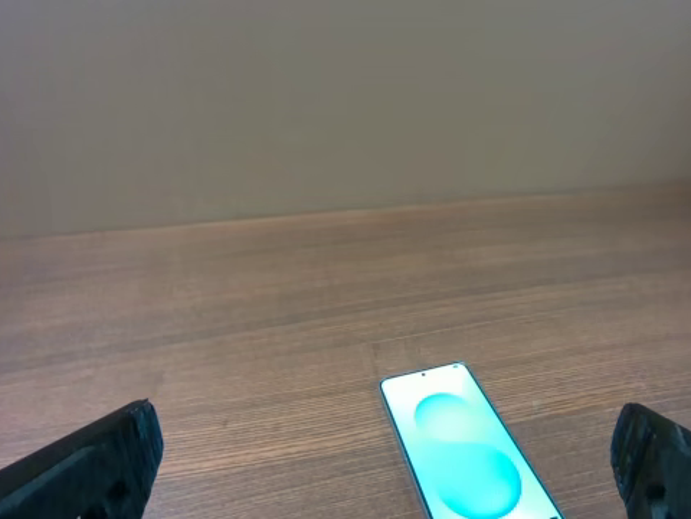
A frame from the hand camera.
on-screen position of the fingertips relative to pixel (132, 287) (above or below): below
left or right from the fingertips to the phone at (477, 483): right
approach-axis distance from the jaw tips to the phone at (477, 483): 114 mm
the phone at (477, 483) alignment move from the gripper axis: 49 mm to the right and 162 mm down
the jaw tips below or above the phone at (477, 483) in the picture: above
